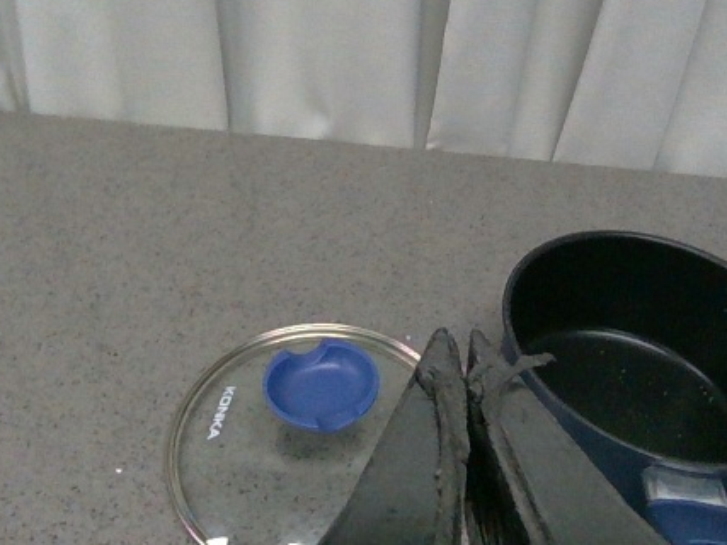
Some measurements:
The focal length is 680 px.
**Question:** How far back from the lens is pixel [455, 58] (metres)? No need to be exact. Use a full sentence.
**Answer:** From where the picture was taken, pixel [455, 58] is about 0.58 m away.

**Question:** How far is pixel [426, 201] to pixel [523, 75] (metres)? No need to be exact. Use a full sentence.
**Answer:** The straight-line distance between pixel [426, 201] and pixel [523, 75] is 0.15 m.

**Question:** In terms of depth, which comes first from the camera: pixel [523, 75] or pixel [252, 486]? Use a full sentence.
**Answer:** Between pixel [523, 75] and pixel [252, 486], the one that comes first in depth is pixel [252, 486].

**Question:** Verify: pixel [426, 201] has smaller depth from the camera than pixel [424, 489]. Return a boolean.
**Answer:** False

**Question:** What is the depth value of pixel [4, 356] (metres)? No need to be exact. Use a full sentence.
**Answer:** Looking through the camera, pixel [4, 356] is about 0.44 m away.

**Question:** How far back from the lens is pixel [171, 230] (metres)? No need to be exact. Use a full sentence.
**Answer:** Looking through the camera, pixel [171, 230] is about 0.54 m away.

**Question:** So how far is pixel [252, 486] from pixel [4, 356] (metres)? No need to be exact. Use a full sentence.
**Answer:** Going straight from pixel [252, 486] to pixel [4, 356] covers 0.19 m.

**Question:** Can you estimate how far pixel [455, 58] is from pixel [424, 489] (metres)? No need to be exact. Use a full sentence.
**Answer:** The real-world distance between pixel [424, 489] and pixel [455, 58] is approximately 0.56 m.

